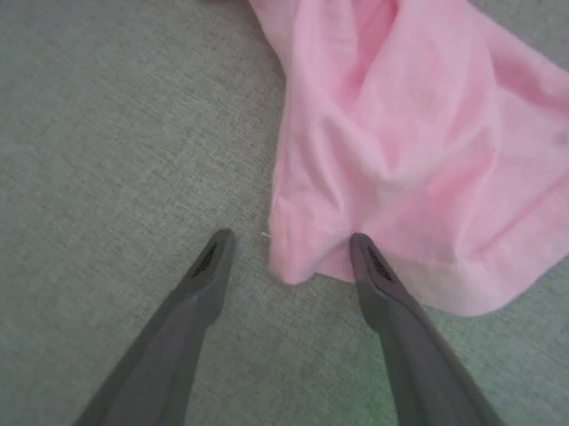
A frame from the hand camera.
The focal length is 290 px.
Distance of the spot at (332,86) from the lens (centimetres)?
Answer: 8.8
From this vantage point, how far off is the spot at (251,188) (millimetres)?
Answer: 101
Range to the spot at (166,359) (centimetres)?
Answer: 6.2
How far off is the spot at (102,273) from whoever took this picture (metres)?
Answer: 0.099
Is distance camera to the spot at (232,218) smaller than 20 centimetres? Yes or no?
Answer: yes
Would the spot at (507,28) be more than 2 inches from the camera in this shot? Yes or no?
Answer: yes
